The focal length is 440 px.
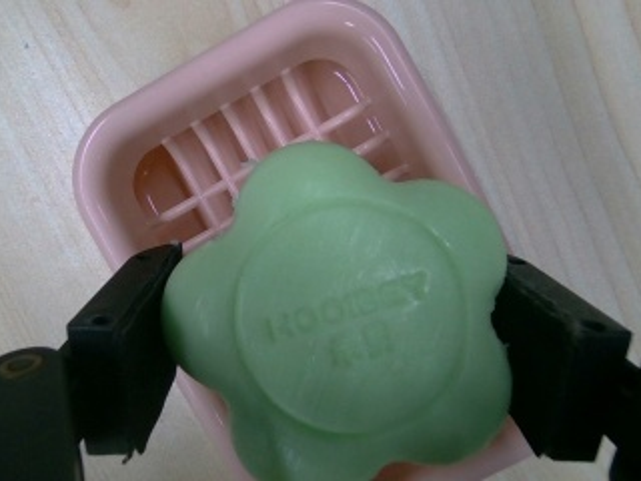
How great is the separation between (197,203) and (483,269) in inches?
2.80

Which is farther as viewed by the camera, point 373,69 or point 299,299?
point 373,69

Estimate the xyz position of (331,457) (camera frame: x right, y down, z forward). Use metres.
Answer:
(0.002, 0.034, 0.068)

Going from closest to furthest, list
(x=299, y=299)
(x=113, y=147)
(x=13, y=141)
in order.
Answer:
(x=299, y=299) < (x=113, y=147) < (x=13, y=141)

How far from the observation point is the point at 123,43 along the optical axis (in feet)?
0.404

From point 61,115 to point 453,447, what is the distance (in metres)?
0.133

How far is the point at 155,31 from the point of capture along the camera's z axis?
12.4cm

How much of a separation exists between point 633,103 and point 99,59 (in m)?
0.158

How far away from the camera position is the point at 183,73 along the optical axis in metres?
0.092

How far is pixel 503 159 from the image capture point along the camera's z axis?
13.5 centimetres

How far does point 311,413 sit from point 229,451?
1.89 inches

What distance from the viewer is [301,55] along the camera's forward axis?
9.6cm

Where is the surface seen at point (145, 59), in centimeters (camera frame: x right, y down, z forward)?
(-5.2, -5.4, 12.4)

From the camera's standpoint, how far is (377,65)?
0.315 ft

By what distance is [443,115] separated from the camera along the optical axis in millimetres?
132

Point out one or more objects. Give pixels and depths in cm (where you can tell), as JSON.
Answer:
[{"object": "green flower-shaped soap bar", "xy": [337, 309], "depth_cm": 6.7}, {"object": "pink ribbed soap dish", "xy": [157, 151]}]

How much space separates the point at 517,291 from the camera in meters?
0.081

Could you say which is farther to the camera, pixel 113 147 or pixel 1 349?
pixel 1 349
